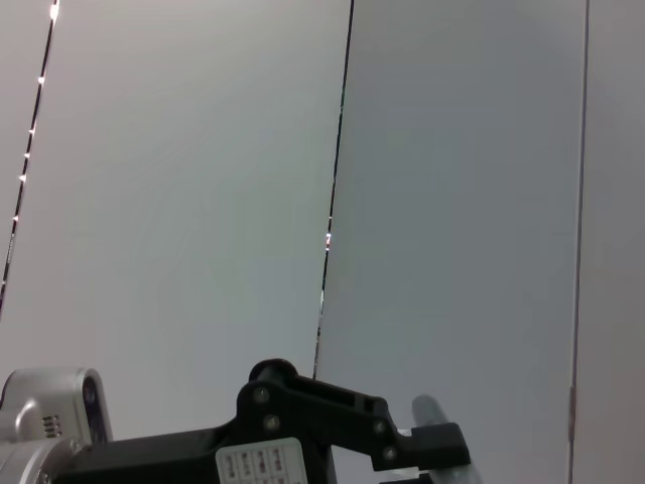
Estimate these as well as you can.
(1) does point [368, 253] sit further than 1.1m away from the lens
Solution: No.
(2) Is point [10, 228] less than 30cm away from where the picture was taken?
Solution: No.
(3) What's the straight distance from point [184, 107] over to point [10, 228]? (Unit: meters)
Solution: 0.258m.
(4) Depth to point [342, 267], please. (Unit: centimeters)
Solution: 86.3cm.
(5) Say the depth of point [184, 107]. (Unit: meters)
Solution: 0.797m.
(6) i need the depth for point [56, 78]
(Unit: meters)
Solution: 0.719m.
